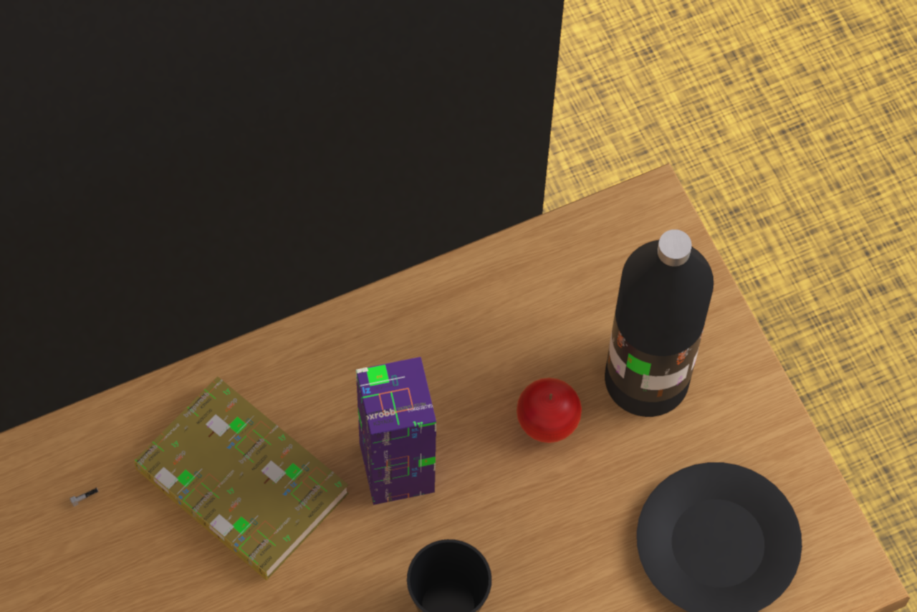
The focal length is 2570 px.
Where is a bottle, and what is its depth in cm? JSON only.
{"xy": [658, 324], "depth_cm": 242.6}
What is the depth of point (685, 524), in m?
2.577
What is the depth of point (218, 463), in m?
2.574
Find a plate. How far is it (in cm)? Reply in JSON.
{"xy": [719, 539], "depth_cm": 257.1}
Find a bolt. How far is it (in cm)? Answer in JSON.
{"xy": [82, 496], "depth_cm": 257.5}
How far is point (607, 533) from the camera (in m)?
2.576
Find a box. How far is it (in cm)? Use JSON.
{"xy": [397, 430], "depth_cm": 241.7}
